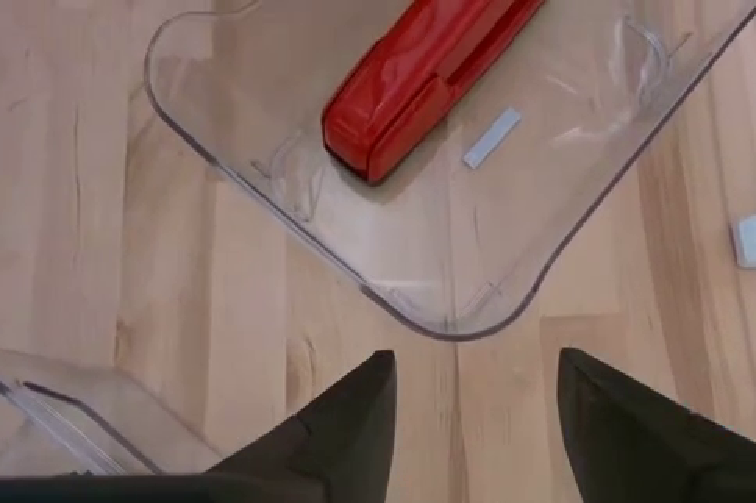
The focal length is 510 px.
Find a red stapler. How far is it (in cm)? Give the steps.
Location: (425, 63)
Opposite edges: (389, 32), (460, 98)
Size in the image = sqrt((460 - 389)^2 + (98 - 32)^2) = 97 px
True size: about 5.0 cm
Distance = focal length * true size / size in the image = 510 * 5.0 / 97 = 26.3 cm
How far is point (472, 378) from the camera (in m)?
0.274
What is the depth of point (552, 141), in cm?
29.9
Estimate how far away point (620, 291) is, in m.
0.284
